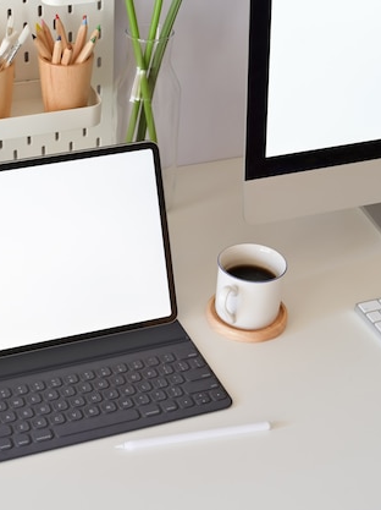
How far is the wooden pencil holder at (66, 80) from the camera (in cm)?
110.0
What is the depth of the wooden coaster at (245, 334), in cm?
100.5
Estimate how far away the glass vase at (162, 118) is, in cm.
115.4
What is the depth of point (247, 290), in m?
1.00
